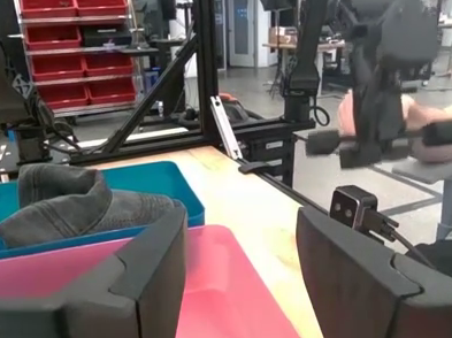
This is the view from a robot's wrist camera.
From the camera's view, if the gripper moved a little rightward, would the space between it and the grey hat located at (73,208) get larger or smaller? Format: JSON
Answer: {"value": "larger"}
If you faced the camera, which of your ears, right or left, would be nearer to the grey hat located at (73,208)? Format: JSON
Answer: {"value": "right"}
